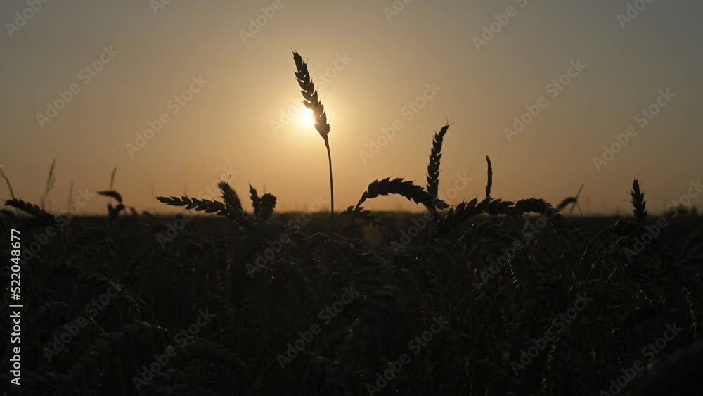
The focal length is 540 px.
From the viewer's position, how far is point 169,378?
86.4 inches

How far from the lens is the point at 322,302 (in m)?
3.53

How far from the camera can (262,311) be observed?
10.3ft

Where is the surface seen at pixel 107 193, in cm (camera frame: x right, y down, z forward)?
(-370, -6, 820)

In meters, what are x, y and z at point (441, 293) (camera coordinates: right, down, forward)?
(0.49, 0.51, 2.91)

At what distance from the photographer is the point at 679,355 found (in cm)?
104

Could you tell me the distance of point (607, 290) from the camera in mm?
3180

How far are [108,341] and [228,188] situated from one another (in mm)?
2246

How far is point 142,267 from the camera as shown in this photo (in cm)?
491

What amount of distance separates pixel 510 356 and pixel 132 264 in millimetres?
3328

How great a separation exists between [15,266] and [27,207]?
0.60 metres

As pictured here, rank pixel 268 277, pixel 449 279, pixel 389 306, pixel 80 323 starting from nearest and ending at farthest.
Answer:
1. pixel 389 306
2. pixel 80 323
3. pixel 268 277
4. pixel 449 279

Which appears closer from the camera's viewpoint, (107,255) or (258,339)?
(258,339)

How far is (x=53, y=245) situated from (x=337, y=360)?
6.60 meters

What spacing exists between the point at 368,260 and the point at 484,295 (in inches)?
32.4

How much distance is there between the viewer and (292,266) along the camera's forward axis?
297 cm

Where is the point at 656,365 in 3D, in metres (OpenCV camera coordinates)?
(0.61, 0.34, 1.08)

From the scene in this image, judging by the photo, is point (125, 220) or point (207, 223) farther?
point (207, 223)

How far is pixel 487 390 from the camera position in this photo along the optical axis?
3146 mm

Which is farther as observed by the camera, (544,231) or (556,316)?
(544,231)

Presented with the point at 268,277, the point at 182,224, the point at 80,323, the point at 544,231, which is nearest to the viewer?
the point at 80,323

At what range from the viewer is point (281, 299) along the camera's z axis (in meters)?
3.83

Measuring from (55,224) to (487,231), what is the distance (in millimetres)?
2795
